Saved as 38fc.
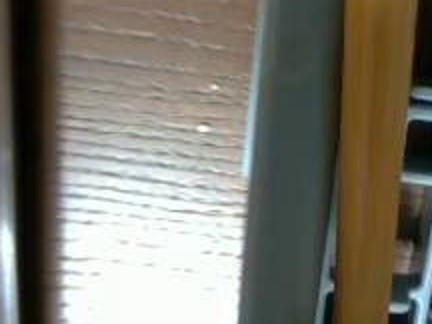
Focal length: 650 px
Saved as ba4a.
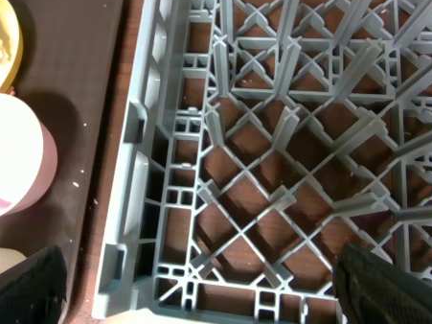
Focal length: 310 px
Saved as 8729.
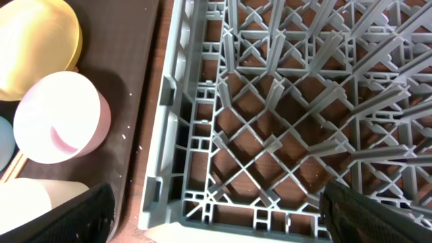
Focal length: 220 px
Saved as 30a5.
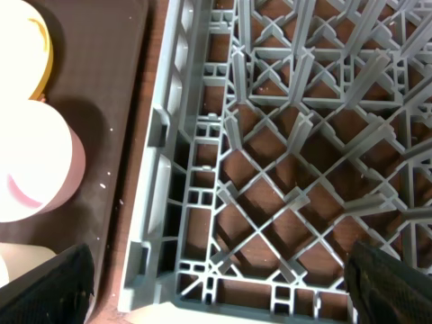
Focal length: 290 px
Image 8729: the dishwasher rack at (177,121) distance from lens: 9.5 inches.
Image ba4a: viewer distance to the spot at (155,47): 9.9 inches.
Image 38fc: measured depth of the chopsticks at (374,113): 2.9 inches.
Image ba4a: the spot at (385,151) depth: 11.4 inches.
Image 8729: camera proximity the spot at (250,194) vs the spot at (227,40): The spot at (227,40).
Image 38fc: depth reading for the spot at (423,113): 5.8 inches.
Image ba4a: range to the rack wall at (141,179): 9.3 inches.
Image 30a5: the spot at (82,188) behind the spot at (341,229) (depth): 1.8 inches.
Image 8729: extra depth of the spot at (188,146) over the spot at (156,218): 3.3 inches.
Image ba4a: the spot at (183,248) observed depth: 11.1 inches.
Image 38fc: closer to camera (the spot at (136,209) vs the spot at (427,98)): The spot at (427,98).
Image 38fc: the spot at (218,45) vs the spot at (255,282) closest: The spot at (255,282).
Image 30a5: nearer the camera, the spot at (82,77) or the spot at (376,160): The spot at (376,160).
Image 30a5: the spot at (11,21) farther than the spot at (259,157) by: 2.9 inches.
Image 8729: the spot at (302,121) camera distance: 11.1 inches.
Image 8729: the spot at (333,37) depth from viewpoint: 8.4 inches.
